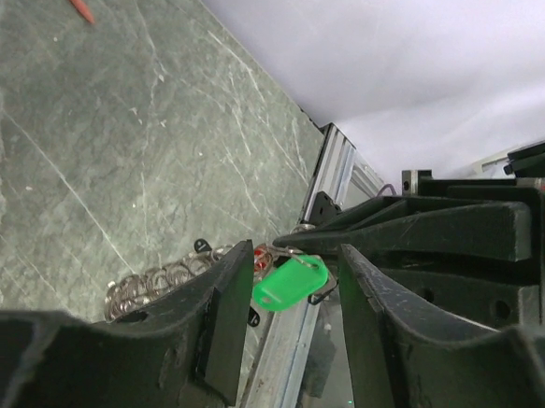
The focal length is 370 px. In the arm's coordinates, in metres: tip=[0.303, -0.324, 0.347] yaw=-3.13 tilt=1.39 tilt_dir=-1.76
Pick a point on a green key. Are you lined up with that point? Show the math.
Green key: pixel (295, 280)
Going straight down, the gripper lands at: (65, 317)
Offset right in the picture ≈ 0.030 m
Offset up in the picture ≈ -0.003 m
Picture right, in the arm's axes = (cos(yaw), sin(yaw)) = (cos(-3.13), sin(-3.13)) = (-1.000, -0.012)
Picture up, in the arm's axes = (-sin(yaw), cos(yaw)) = (0.012, -1.000)
Move = offset right × picture right + offset up × picture up = 0.030 × (-1.000, -0.012) + (-0.003) × (0.012, -1.000) = (-0.030, 0.003) m
New position = tip + move = (0.303, -0.324) + (-0.030, 0.003) = (0.273, -0.321) m
Length of the move = √((-0.030)² + 0.003²) = 0.030 m
Lined up (within 0.02 m)? 0.030 ≥ 0.02, so no
